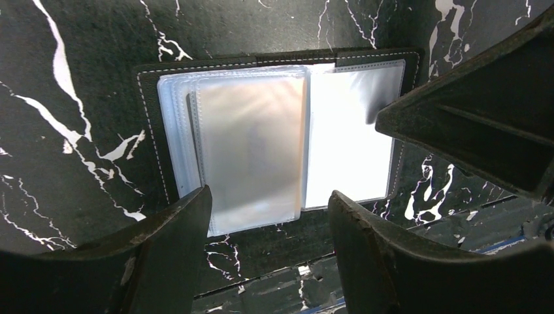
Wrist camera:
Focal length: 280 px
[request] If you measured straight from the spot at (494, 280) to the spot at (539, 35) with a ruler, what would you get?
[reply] approximately 100 millimetres
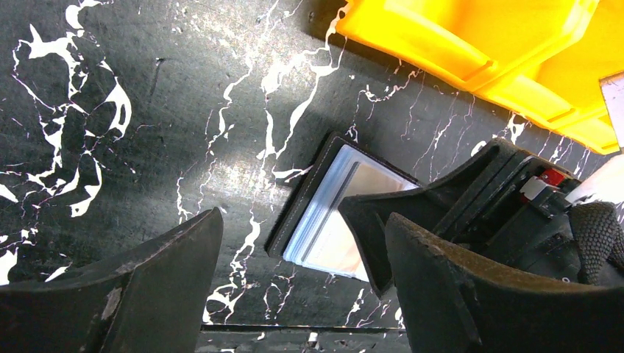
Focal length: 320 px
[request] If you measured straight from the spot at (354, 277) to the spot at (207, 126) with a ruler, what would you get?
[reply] approximately 183 millimetres
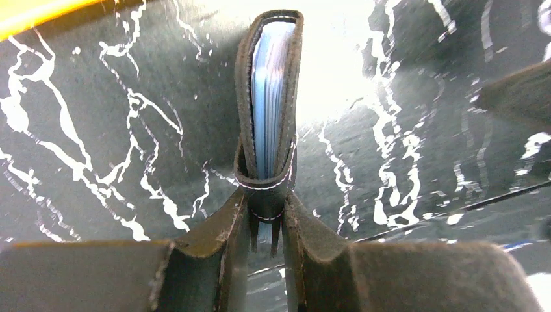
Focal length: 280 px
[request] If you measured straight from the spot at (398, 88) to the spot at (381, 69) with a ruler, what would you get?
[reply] approximately 20 millimetres
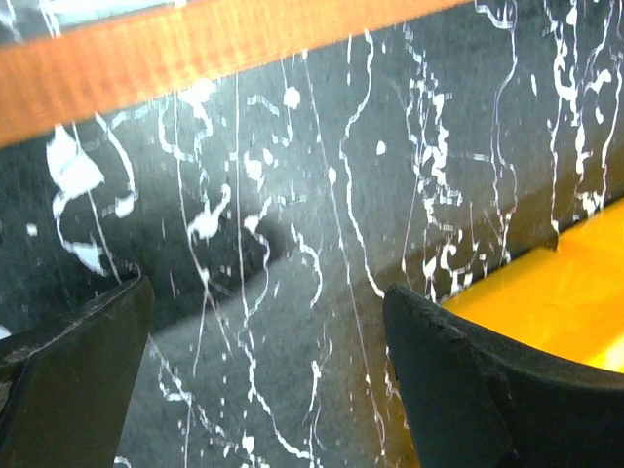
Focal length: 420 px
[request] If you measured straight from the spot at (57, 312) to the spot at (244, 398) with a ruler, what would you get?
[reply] approximately 88 millimetres
